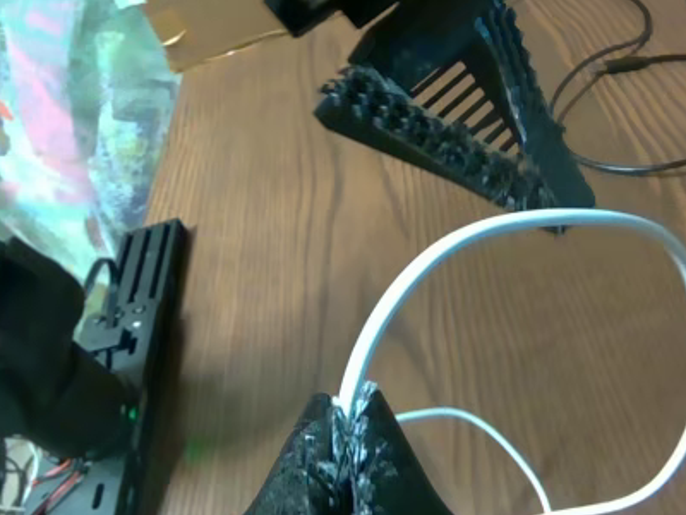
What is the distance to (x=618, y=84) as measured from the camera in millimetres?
487

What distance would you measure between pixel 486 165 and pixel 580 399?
219mm

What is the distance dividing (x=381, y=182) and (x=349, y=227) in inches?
2.18

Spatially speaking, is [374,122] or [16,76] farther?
[16,76]

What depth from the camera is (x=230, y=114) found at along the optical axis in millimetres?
660

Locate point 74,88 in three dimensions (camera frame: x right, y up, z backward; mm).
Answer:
(-400, 252, -808)

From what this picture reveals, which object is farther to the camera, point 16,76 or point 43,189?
point 43,189

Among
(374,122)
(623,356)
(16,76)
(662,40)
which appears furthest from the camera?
(16,76)

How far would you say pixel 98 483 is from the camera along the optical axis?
1.145ft

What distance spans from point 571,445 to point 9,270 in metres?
0.323

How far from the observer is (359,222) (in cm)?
47.3

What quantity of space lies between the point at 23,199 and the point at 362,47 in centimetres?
97.8

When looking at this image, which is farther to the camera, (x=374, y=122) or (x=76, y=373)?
(x=76, y=373)

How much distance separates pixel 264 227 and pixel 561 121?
27.6cm

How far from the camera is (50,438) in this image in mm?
331

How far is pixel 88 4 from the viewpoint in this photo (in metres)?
0.719

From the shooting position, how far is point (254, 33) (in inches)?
29.81

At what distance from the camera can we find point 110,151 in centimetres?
89.3

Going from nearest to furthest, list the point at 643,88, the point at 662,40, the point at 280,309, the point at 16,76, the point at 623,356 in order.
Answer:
the point at 623,356
the point at 280,309
the point at 643,88
the point at 662,40
the point at 16,76

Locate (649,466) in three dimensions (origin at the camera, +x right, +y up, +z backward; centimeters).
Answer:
(15.8, -10.7, -29.2)

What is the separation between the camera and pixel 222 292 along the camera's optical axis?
46.8 centimetres

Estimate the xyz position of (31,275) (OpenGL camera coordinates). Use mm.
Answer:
(-173, -10, -305)

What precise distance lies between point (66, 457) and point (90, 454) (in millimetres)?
14
